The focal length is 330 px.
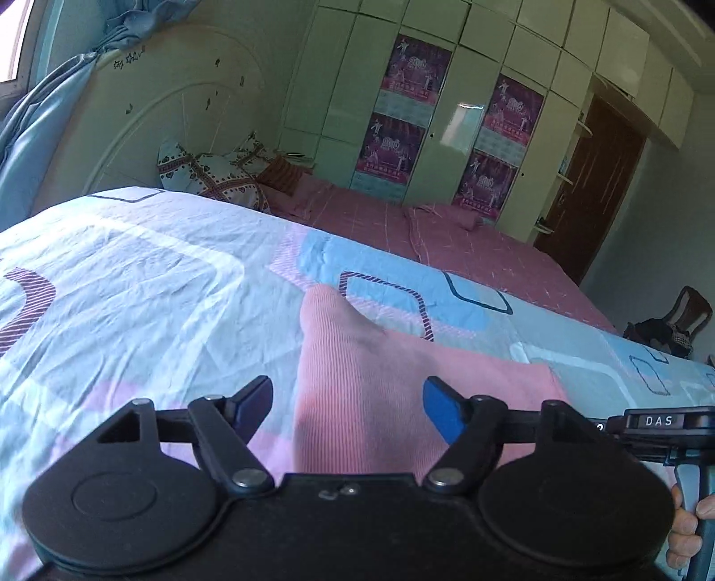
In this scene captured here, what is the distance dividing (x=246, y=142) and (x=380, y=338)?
1.545m

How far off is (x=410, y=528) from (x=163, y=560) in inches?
1.64

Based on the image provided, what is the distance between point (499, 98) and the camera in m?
1.852

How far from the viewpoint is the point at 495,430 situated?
0.261 feet

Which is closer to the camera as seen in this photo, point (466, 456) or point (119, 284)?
point (466, 456)

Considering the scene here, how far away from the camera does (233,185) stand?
0.957m

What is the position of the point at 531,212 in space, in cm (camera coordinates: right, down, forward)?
(143.3, -72.3, 229.3)

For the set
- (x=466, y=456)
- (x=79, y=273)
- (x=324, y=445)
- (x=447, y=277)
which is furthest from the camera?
(x=447, y=277)

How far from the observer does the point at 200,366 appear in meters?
0.221

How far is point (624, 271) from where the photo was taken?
250.4 centimetres

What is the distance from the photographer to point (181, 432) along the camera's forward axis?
0.287 ft

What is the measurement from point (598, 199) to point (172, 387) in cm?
371.6

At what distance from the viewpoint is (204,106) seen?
95.5 centimetres

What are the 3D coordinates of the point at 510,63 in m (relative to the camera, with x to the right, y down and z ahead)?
(1.128, -1.687, 1.684)

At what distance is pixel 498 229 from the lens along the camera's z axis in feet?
7.838

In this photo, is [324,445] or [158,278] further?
[158,278]

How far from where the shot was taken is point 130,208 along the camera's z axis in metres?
0.362

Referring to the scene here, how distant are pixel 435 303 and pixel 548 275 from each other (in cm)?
138.2

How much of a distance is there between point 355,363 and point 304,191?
152.1cm

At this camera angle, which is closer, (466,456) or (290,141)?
(466,456)

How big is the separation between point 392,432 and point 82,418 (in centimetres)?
18.4

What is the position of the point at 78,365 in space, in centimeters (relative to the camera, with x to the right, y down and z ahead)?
(-18.6, 4.3, 17.0)

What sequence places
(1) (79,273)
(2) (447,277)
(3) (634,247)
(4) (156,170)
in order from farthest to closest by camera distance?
(3) (634,247) > (4) (156,170) > (2) (447,277) > (1) (79,273)
